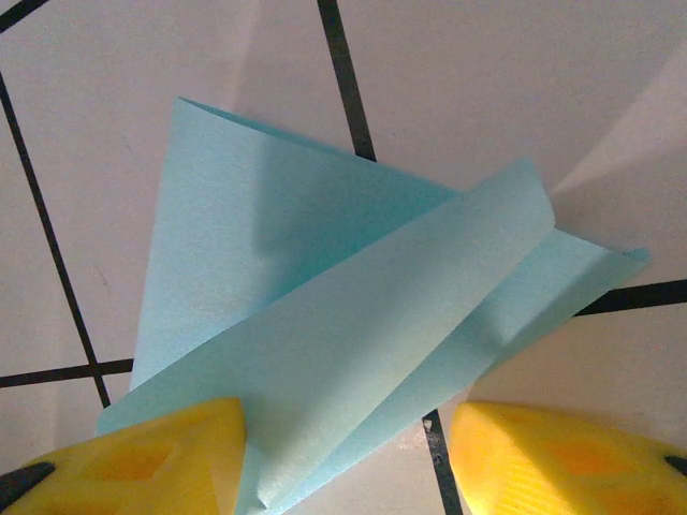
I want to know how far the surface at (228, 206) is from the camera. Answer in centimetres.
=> 9.7 centimetres.
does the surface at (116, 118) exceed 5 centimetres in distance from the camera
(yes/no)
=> Yes.
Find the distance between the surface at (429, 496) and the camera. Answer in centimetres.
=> 9.4 centimetres.
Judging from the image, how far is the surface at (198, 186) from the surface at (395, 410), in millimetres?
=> 68 millimetres.
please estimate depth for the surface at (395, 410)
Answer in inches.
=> 3.5 inches.
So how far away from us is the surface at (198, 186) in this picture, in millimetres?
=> 99 millimetres.
